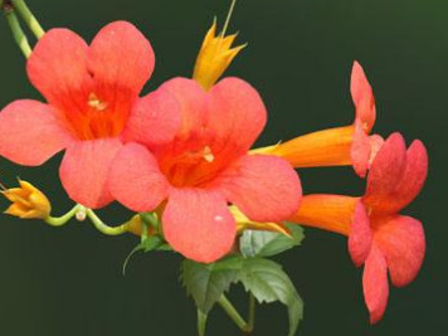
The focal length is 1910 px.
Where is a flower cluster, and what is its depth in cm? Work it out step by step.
Pixel: (207, 154)
Opposite edges: (14, 101), (418, 222)
Apparent span = sqrt((418 - 14)**2 + (222 - 101)**2) = 422 px
True span ~ 14.9 cm
Distance = focal length * true span / apparent span = 1910 * 14.9 / 422 = 67.4 cm
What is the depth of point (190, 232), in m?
0.650
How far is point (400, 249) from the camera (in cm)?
69.9
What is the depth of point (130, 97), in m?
0.680
